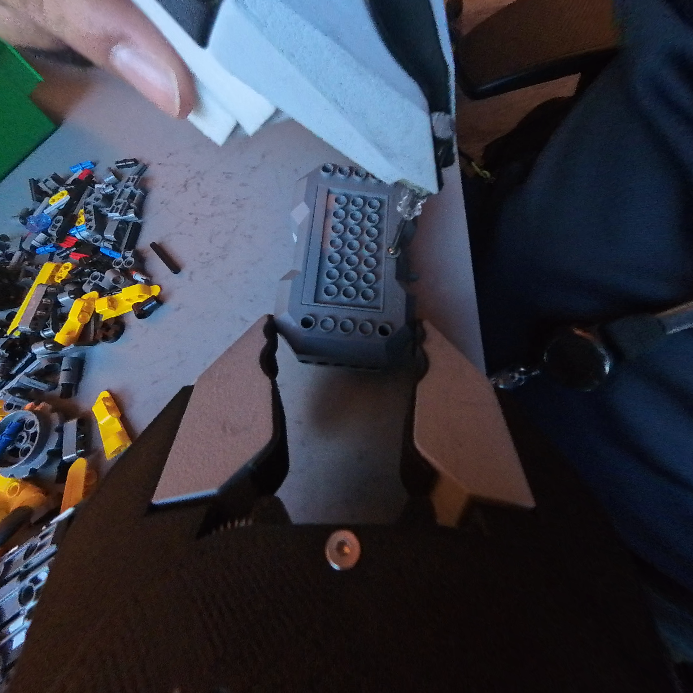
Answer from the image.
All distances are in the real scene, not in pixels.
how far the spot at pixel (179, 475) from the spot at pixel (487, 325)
approximately 8.1 inches
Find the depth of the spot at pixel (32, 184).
approximately 9.0 inches
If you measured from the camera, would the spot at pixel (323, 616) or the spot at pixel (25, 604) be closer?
the spot at pixel (323, 616)
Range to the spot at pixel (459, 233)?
approximately 6.8 inches
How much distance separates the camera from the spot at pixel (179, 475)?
approximately 2.6 inches
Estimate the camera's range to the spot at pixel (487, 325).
approximately 8.3 inches
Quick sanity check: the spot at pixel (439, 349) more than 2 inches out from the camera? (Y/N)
Y
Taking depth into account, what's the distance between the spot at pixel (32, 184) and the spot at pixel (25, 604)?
approximately 11.2 inches
